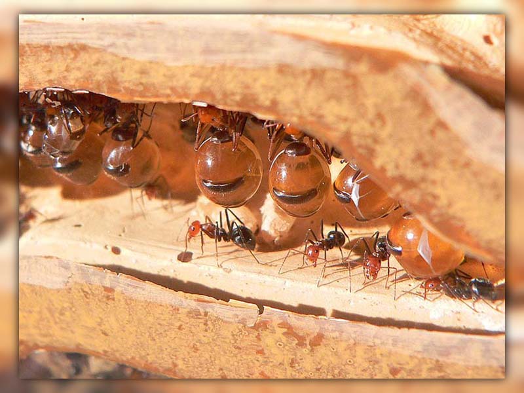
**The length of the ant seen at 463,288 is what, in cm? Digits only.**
1.1

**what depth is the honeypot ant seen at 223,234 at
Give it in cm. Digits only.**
12.1

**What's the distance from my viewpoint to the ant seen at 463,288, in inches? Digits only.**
4.2

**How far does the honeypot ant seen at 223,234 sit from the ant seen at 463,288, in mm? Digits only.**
34

